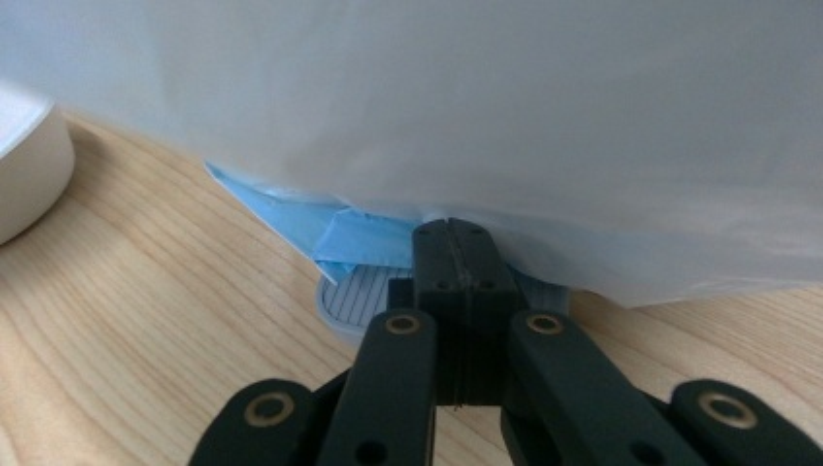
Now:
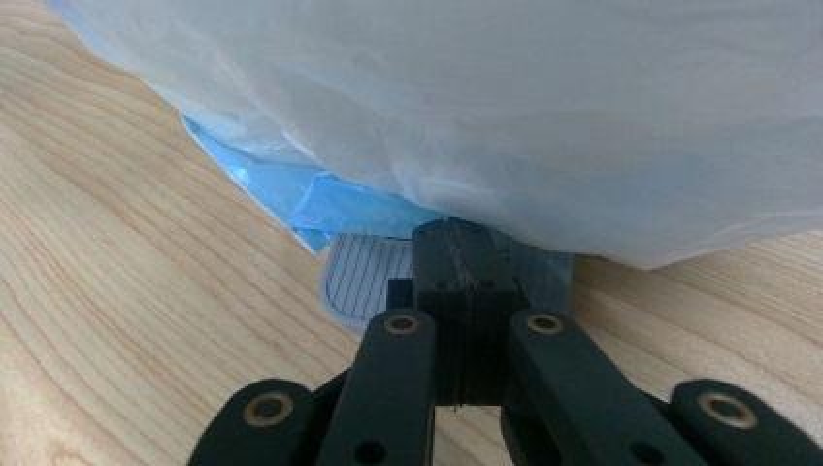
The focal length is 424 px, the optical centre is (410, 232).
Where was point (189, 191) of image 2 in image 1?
[201, 219]
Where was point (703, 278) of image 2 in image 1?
[678, 316]
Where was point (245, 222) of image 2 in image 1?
[256, 252]
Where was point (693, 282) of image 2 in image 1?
[669, 319]
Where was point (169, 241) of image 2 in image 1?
[184, 269]
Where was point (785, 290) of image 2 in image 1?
[748, 328]
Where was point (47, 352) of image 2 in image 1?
[70, 376]
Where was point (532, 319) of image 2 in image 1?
on the gripper
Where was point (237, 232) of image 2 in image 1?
[249, 261]
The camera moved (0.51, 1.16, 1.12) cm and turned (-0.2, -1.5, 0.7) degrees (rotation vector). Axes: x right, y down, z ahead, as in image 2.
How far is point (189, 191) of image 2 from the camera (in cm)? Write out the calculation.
In image 1: (201, 219)
Lens distortion: small
Without the rotation = (201, 219) rotated by (0.2, 1.5, -0.7) degrees = (214, 220)
Parallax in y = 220 − 191 = 29 px
Pixels from centre = 220 − 232 = -12 px
Depth = (focal length × move down − pixels from centre × move ahead) / parallax = (424 × 1.16 − (-12) × 1.12) / 29 = (491.84 − (-13.44)) / 29 = 505.28 / 29 = 17.4 cm
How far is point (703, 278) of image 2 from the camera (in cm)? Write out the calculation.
In image 1: (678, 316)
Lens distortion: small
Without the rotation = (678, 316) rotated by (0.2, 1.5, -0.7) degrees = (695, 312)
Parallax in y = 312 − 278 = 34 px
Pixels from centre = 312 − 232 = 80 px
Depth = (focal length × move down − pixels from centre × move ahead) / parallax = (424 × 1.16 − 80 × 1.12) / 34 = (491.84 − 89.6) / 34 = 402.24 / 34 = 11.8 cm
